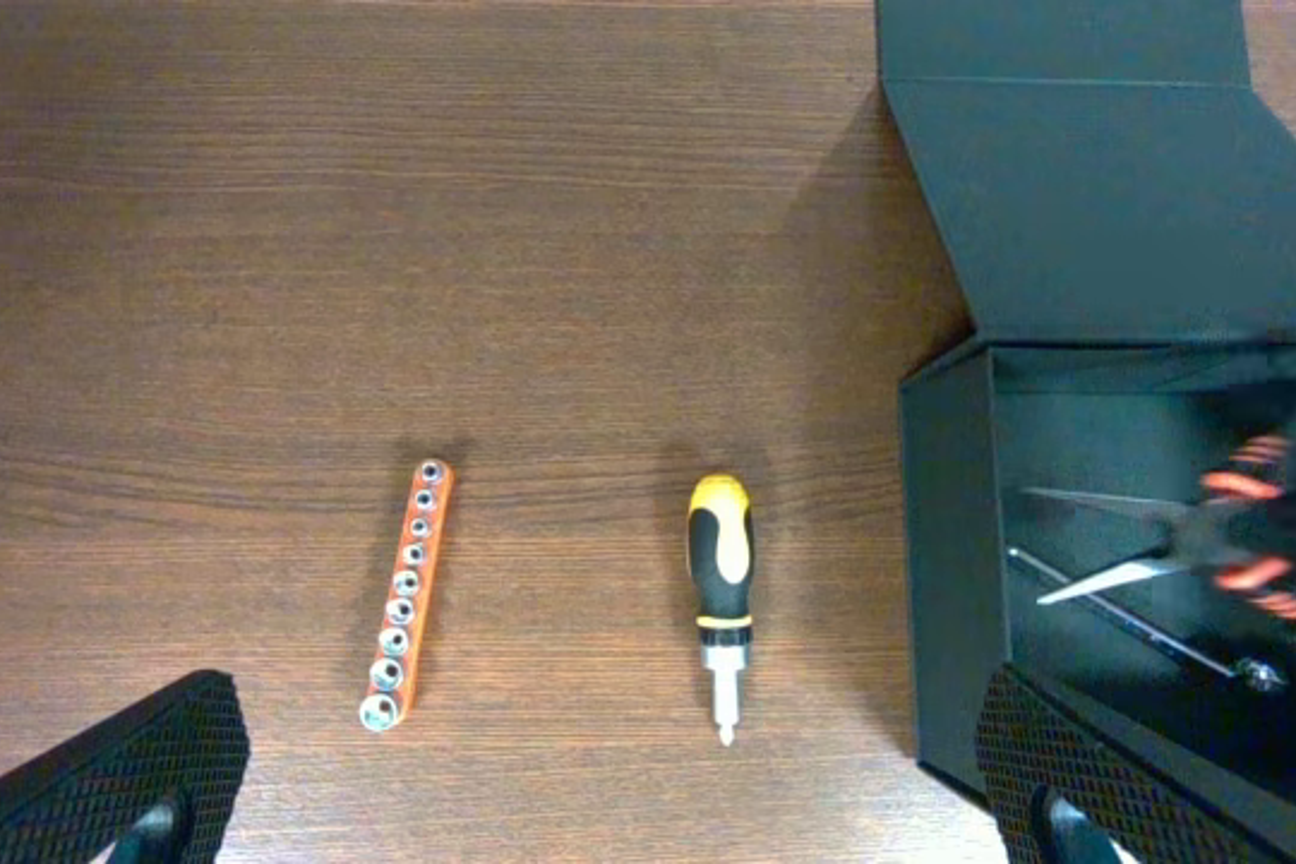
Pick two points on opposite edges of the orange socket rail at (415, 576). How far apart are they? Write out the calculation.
Actual span ≈ 12.0 cm
Opposite edges: (381, 730), (442, 461)
Span in pixels = √((442 − 381)² + (730 − 461)²) = 276 px
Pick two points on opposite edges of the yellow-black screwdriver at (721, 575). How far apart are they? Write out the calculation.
Actual span ≈ 11.9 cm
Opposite edges: (721, 476), (721, 738)
Span in pixels = 738 − 476 = 262 px
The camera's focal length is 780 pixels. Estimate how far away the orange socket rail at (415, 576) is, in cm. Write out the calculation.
Depth = focal length × actual span / span in pixels = 780 × 12.0 / 276 = 33.9 cm
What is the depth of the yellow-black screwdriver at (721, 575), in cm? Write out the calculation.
Depth = focal length × actual span / span in pixels = 780 × 11.9 / 262 = 35.4 cm
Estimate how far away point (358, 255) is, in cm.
39.0
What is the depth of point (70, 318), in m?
0.381
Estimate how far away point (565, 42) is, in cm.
41.3
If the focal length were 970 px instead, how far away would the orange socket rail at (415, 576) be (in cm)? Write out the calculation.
Depth = focal length × actual span / span in pixels = 970 × 12.0 / 276 = 42.2 cm
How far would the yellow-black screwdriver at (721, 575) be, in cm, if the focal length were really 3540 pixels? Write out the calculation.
Depth = focal length × actual span / span in pixels = 3540 × 11.9 / 262 = 160.8 cm
